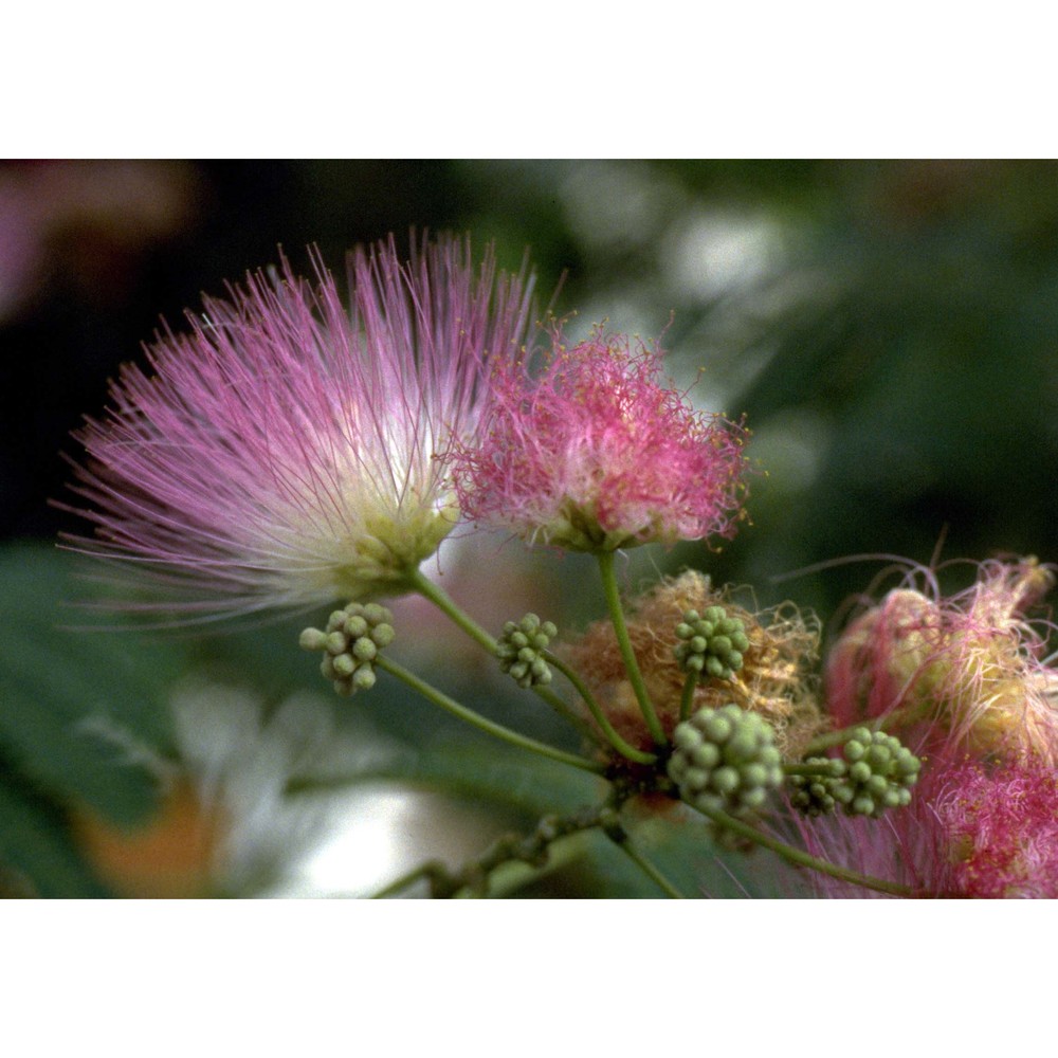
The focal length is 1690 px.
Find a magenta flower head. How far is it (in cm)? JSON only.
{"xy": [303, 432], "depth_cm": 16.0}
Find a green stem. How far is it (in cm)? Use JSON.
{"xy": [482, 719], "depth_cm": 15.8}
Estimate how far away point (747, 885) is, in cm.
18.3
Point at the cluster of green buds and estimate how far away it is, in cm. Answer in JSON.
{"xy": [858, 777], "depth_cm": 15.2}
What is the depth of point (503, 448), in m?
0.156
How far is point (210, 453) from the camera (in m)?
0.161
